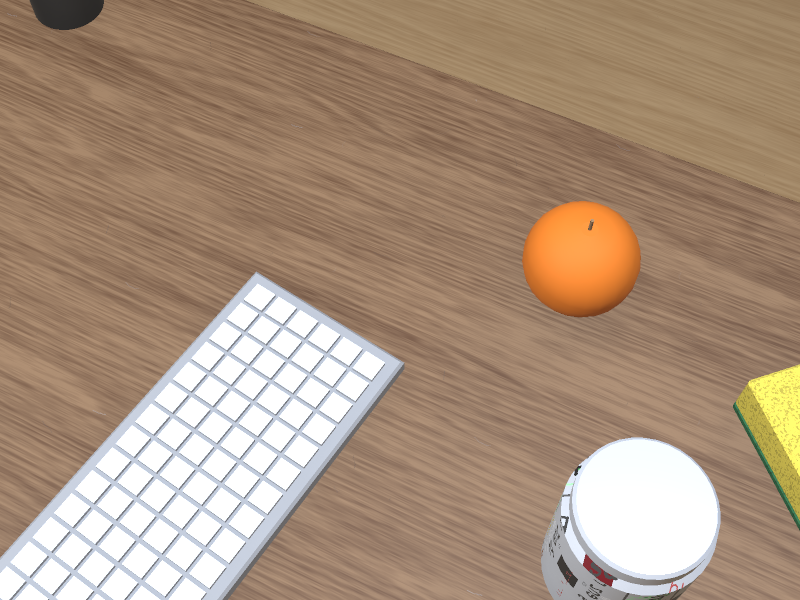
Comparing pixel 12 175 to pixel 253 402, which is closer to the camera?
pixel 253 402

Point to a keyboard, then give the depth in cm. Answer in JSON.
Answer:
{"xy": [206, 459], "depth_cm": 67.8}

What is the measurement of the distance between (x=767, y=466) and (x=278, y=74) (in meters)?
0.488

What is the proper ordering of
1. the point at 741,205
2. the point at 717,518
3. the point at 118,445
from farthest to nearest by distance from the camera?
the point at 741,205
the point at 118,445
the point at 717,518

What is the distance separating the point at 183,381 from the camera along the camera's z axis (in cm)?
70.3

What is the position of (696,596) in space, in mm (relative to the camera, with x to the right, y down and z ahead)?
(185, 185, 649)

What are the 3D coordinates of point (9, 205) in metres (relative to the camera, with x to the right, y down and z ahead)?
(-0.299, -0.072, 0.796)

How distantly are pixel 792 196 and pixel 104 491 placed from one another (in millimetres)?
1437

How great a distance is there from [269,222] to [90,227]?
0.135 meters

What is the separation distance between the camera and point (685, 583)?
21.88 inches

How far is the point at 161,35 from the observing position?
886mm

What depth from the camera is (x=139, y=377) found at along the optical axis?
723 mm

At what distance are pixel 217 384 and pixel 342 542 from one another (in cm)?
13.6

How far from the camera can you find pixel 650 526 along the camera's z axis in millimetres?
552

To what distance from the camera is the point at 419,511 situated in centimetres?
67.5

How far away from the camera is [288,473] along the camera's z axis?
0.670 meters

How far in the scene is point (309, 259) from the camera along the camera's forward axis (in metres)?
0.773

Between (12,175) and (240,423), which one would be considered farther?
(12,175)
